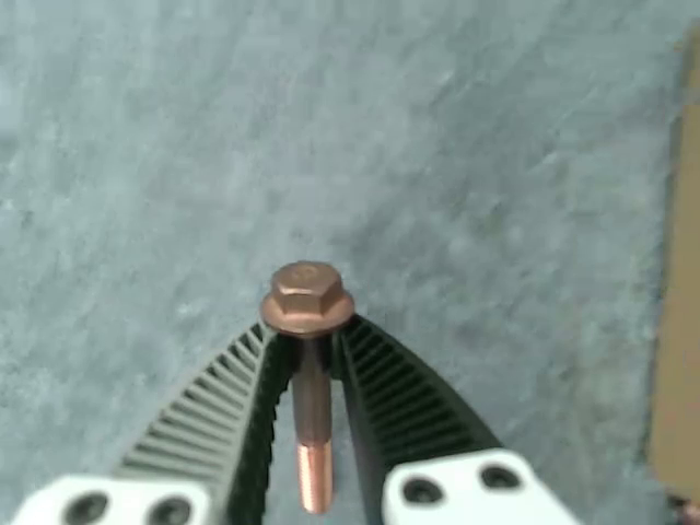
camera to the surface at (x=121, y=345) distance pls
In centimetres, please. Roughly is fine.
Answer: Roughly 13 centimetres from the viewpoint.
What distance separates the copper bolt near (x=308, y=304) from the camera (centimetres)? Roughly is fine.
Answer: Looks like 11 centimetres.
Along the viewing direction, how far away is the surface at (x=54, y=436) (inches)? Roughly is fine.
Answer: Depth: 5 inches.
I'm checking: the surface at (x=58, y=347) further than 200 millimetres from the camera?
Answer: No
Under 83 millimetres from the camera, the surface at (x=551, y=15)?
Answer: No
